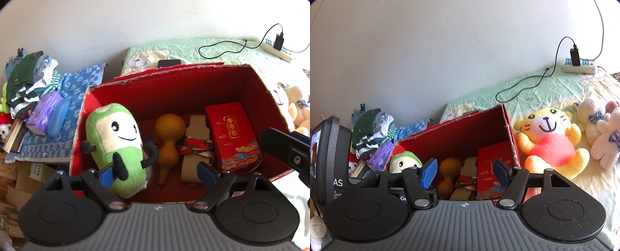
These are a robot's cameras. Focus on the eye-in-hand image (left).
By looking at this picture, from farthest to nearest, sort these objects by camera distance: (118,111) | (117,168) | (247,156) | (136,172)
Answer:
(247,156) → (118,111) → (136,172) → (117,168)

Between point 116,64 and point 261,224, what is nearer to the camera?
point 261,224

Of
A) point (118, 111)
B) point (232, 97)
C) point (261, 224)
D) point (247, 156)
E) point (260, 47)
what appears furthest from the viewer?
point (260, 47)

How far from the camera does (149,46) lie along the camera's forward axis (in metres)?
0.506

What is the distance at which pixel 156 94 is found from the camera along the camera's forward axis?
0.806 ft

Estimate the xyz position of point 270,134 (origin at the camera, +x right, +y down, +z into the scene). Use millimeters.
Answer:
(80, 5, 82)

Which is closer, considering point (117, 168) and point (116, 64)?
point (117, 168)

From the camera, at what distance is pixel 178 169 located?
24.6cm

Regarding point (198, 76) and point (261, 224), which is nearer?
point (261, 224)

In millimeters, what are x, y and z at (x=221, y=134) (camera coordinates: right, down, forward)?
(105, 11, 231)

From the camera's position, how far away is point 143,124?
30.2cm

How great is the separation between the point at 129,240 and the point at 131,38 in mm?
633

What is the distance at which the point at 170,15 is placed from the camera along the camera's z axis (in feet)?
1.380

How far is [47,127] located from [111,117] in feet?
1.191

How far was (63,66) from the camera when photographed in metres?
0.569

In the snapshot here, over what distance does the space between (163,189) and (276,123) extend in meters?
0.210

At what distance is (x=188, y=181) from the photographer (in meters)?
0.216

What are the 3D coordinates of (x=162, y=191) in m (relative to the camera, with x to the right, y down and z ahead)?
(0.004, 0.109, 0.231)

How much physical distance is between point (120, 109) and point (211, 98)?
172 millimetres

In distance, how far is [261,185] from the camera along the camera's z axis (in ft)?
0.235

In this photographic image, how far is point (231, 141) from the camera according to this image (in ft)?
0.731

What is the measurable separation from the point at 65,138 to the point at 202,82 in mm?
378

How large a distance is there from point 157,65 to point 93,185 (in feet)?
1.330
